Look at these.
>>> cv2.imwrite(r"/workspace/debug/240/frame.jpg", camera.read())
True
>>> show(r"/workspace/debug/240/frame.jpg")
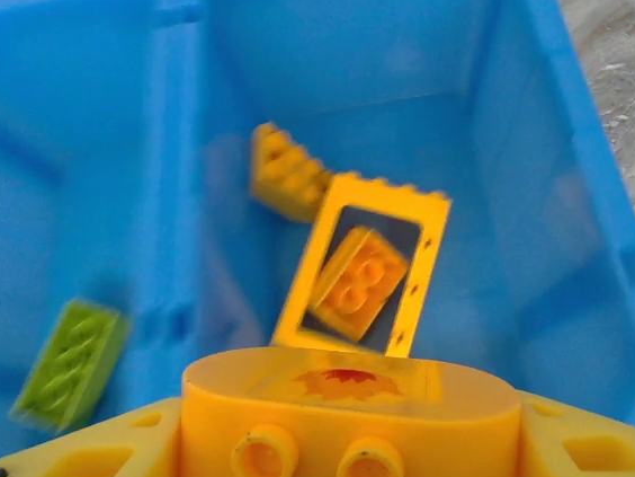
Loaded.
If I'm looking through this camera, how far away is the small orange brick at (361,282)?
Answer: 21.4 cm
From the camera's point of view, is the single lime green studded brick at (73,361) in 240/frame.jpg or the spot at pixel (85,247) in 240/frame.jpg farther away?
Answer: the spot at pixel (85,247) in 240/frame.jpg
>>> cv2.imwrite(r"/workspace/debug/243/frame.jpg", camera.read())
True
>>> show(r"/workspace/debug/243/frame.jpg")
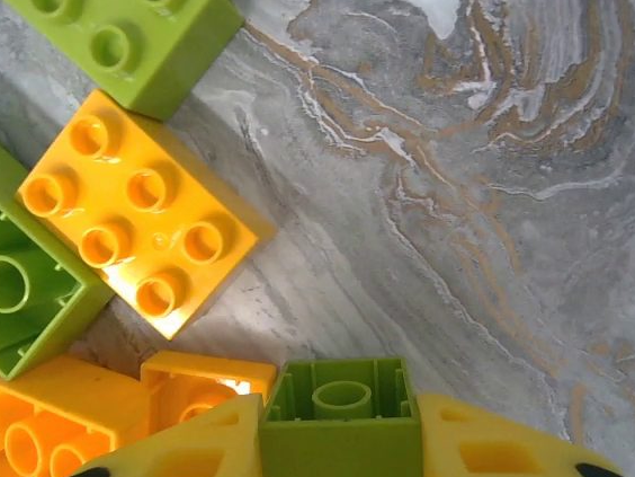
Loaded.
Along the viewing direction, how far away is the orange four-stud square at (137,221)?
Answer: 9.7 cm
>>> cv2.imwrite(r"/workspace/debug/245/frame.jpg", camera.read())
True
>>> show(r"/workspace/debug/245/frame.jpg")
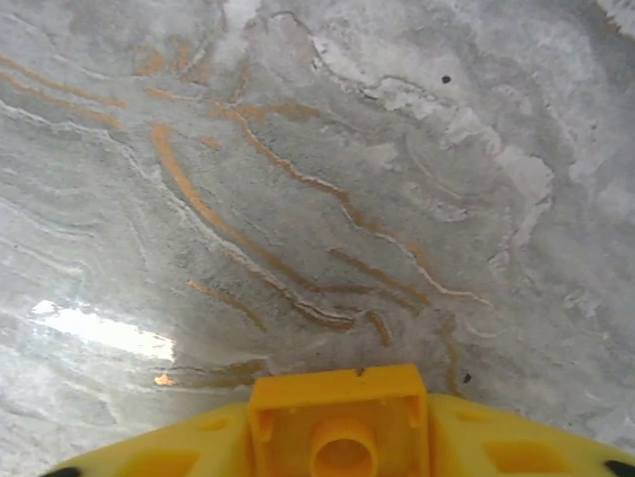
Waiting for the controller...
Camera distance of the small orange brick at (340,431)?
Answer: 7.7 cm
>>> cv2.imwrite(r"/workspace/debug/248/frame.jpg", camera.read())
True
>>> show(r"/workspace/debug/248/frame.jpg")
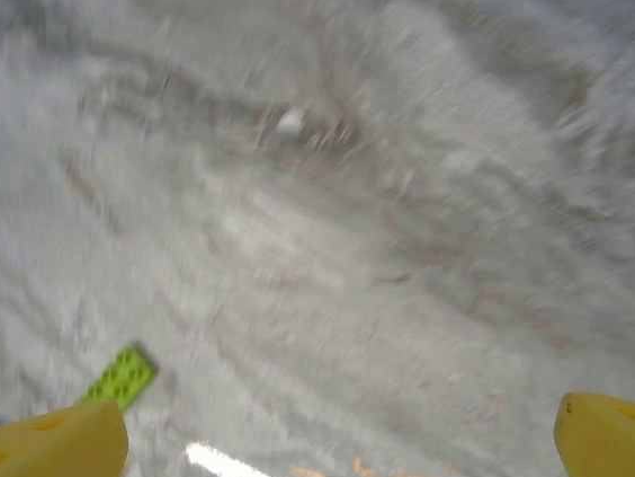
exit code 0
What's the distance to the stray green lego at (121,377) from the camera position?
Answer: 31.9 cm
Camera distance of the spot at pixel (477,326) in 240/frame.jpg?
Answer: 22.9 cm
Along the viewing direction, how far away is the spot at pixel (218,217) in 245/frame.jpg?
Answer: 8.5 cm
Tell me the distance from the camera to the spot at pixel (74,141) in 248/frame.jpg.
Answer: 41.4 cm
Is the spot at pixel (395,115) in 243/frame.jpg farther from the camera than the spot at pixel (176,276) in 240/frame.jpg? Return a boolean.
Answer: false
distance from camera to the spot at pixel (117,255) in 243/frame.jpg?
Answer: 9.5 cm
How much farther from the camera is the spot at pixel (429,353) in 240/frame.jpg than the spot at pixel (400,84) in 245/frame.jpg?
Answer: 14.9 cm
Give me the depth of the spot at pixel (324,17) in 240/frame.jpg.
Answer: 21.9 cm
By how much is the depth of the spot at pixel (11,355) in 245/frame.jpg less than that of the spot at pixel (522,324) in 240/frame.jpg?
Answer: 13.0 cm
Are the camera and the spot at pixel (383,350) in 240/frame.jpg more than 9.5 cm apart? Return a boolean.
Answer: true
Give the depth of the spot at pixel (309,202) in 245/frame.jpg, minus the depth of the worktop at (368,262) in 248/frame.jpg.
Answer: -20.9 cm
